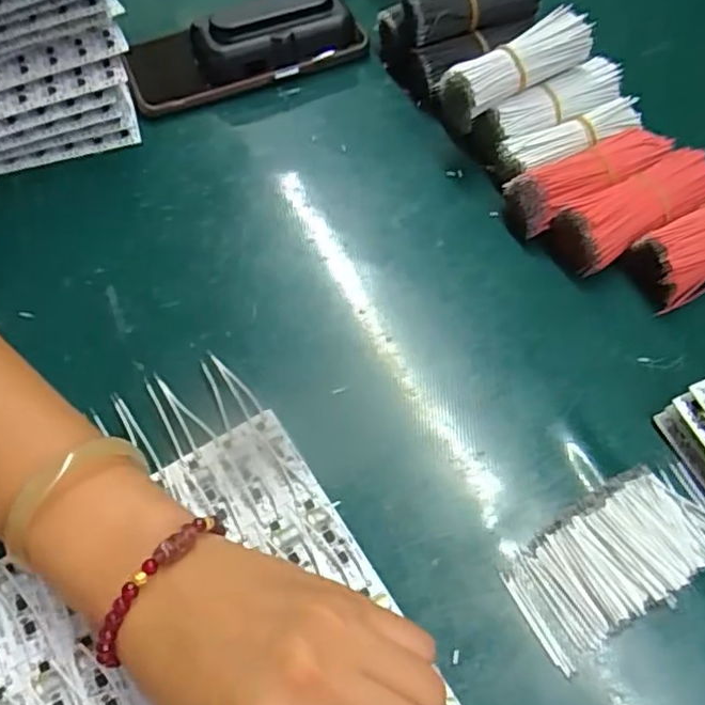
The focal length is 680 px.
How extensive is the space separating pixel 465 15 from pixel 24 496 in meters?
0.37

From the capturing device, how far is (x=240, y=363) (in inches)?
14.12

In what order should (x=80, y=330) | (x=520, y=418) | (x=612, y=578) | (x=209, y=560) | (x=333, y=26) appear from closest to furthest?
(x=209, y=560), (x=612, y=578), (x=520, y=418), (x=80, y=330), (x=333, y=26)

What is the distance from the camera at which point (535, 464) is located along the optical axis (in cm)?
32.2

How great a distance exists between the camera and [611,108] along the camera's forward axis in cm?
40.6

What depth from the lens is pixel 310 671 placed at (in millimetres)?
206

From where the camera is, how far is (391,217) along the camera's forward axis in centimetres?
40.3

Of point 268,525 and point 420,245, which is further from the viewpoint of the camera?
point 420,245

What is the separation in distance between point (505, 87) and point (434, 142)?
0.193 feet

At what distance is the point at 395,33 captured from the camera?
17.96 inches

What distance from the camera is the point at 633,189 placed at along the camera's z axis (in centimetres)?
36.7

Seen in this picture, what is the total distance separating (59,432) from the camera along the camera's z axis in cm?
27.6

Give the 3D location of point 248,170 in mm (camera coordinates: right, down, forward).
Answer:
(-66, -115, 433)

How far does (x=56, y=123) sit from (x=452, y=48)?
0.845 feet

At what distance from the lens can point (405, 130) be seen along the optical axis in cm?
44.6

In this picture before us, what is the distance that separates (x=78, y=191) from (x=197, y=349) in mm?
155

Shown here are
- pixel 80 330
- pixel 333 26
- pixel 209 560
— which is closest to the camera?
pixel 209 560

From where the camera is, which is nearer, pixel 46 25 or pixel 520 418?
pixel 520 418

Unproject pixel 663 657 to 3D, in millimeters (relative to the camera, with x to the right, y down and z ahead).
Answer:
(126, 123, 275)

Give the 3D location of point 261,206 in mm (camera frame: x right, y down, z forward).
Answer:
(-55, -88, 413)

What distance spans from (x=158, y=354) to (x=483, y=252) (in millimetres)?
188

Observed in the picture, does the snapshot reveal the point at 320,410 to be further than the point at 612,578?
Yes

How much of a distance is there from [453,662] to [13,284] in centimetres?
30.7
